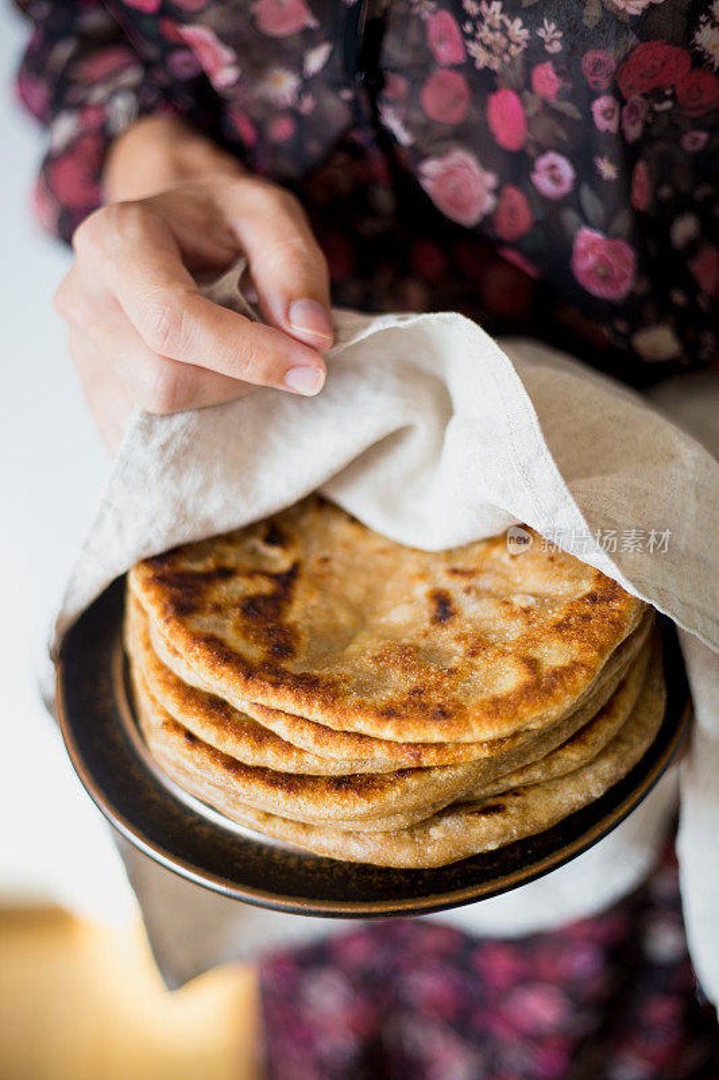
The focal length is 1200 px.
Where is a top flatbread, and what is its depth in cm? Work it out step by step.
Position in the image: (385, 627)
Edge pixels: (138, 598), (615, 647)
Size in pixels = sqrt((615 - 138)**2 + (647 - 598)**2) = 480 px
True size ~ 16.1 cm
Distance = focal length * true size / size in pixels = 1200 * 16.1 / 480 = 40.2 cm
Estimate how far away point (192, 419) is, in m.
0.42
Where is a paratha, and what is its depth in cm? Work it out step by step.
Position in the image: (367, 787)
Edge pixels: (153, 751), (602, 747)
Size in pixels = sqrt((602 - 153)**2 + (751 - 747)**2) = 449 px
True size ~ 14.5 cm
Distance = focal length * true size / size in pixels = 1200 * 14.5 / 449 = 38.8 cm
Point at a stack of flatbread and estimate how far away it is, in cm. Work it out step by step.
Position in the image: (389, 683)
Edge pixels: (130, 663), (660, 712)
Size in pixels = sqrt((660 - 130)**2 + (712 - 663)**2) = 532 px
True size ~ 17.6 cm
Distance = focal length * true size / size in pixels = 1200 * 17.6 / 532 = 39.7 cm
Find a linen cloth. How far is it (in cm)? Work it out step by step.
Position in the image: (445, 486)
Edge pixels: (208, 292), (715, 810)
Size in pixels = sqrt((715 - 208)**2 + (810 - 292)**2) = 725 px
True size ~ 25.6 cm
Distance = focal length * true size / size in pixels = 1200 * 25.6 / 725 = 42.4 cm
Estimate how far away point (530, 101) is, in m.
0.43
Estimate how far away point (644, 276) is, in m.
0.45
